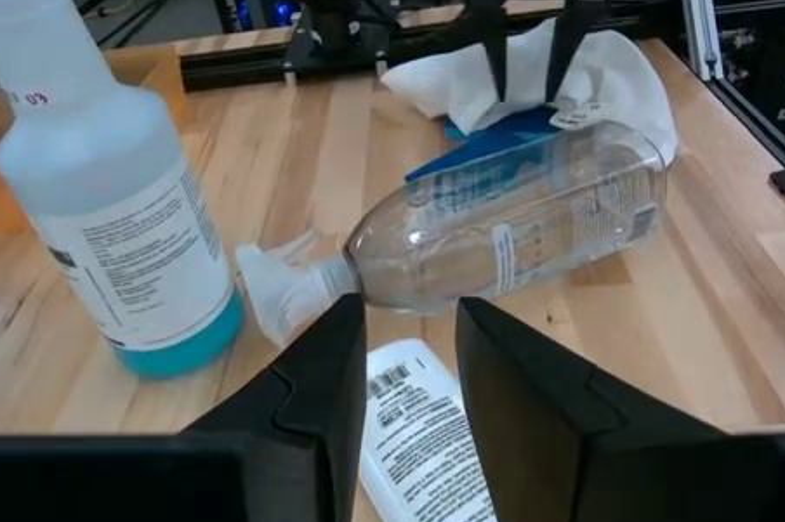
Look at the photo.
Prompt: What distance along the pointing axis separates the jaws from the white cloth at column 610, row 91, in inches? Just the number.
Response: 15.1

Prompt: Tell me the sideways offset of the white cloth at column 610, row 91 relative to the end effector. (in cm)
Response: right: 19.4

